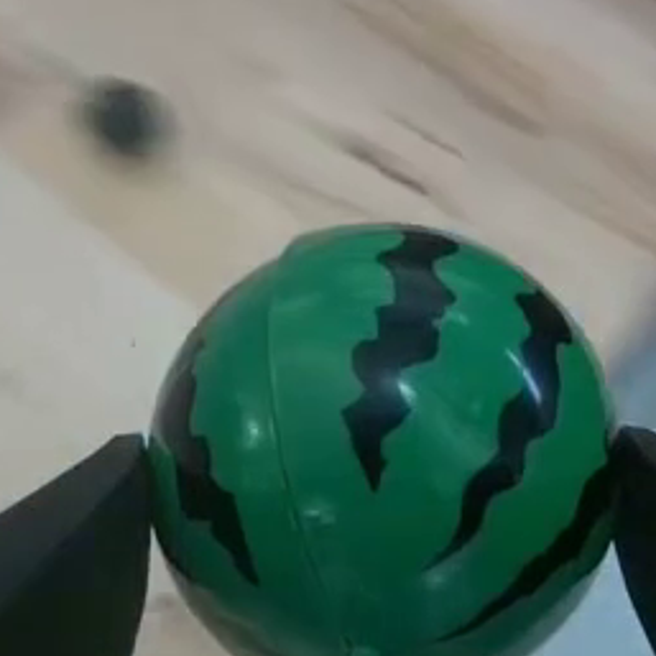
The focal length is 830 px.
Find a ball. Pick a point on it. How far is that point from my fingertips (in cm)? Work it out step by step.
Where the fingertips would meet: at (380, 464), depth ≈ 10.9 cm
Ball: at (381, 440), depth ≈ 8.5 cm
Ahead = object depth - fingertip depth = 8.5 - 10.9 = -2.4 cm
Right of the fingertips ≈ -0.2 cm
Down from the fingertips ≈ -0.6 cm
Distance = √(ahead² + right² + down²) = √((-2.4)² + (-0.2)² + (-0.6)²) = 2.5 cm
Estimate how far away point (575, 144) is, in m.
0.304
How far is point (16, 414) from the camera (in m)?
0.250
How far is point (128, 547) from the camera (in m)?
0.092
